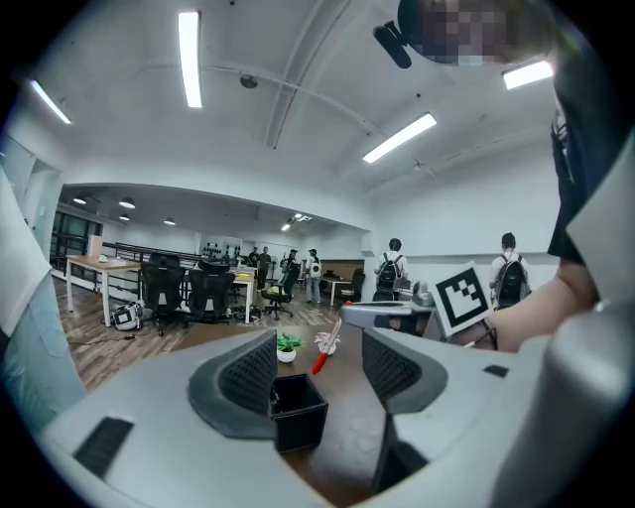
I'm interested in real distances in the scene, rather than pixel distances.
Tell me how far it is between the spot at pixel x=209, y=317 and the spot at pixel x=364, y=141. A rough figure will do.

3.6 meters

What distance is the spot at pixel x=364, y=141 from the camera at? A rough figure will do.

2.3 meters

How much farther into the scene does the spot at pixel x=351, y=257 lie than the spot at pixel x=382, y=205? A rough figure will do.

0.7 meters

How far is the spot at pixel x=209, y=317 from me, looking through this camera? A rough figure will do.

1.5 meters

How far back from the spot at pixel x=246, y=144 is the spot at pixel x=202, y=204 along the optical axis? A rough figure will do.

1.2 meters

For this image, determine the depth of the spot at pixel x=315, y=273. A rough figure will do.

4.1 meters

